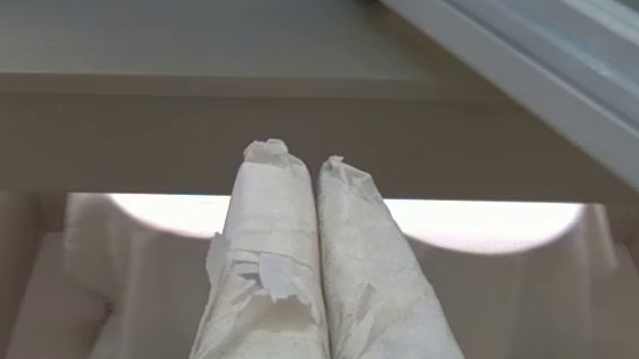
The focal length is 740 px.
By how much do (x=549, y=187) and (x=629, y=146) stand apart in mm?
176

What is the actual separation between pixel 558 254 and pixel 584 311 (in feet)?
0.310

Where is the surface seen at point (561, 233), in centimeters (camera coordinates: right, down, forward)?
(22.5, 5.2, 72.1)

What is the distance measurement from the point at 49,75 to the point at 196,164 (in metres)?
0.108

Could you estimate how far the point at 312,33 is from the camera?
47.9cm

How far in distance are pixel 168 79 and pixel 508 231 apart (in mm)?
397

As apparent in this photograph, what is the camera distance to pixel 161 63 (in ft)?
1.454

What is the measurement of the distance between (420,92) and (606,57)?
0.120 metres

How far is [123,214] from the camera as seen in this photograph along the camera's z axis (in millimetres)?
705

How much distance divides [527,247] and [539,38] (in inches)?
14.28

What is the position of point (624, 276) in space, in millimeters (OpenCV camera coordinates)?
(396, 129, 1006)

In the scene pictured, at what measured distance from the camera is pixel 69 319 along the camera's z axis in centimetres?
88.5

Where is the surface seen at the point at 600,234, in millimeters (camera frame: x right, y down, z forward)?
(287, 58, 796)

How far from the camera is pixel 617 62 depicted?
0.354 metres

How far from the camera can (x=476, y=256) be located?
2.295ft

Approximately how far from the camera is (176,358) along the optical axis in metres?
0.759

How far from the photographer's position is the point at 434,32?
1.432 feet

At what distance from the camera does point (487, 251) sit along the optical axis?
0.699 metres
